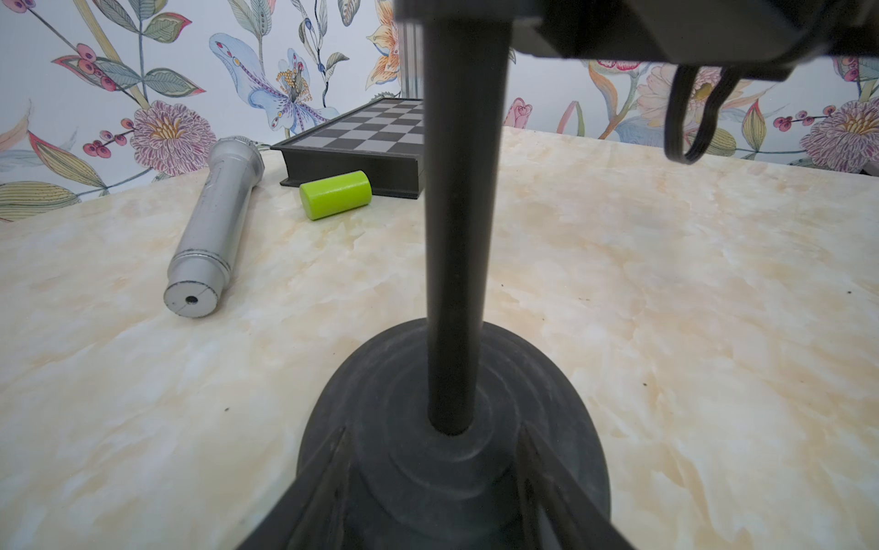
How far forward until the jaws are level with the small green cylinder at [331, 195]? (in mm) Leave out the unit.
203

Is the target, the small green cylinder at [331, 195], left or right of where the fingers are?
left

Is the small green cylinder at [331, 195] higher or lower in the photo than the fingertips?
higher

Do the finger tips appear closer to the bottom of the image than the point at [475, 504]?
no

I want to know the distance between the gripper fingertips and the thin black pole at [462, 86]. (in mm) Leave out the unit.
90

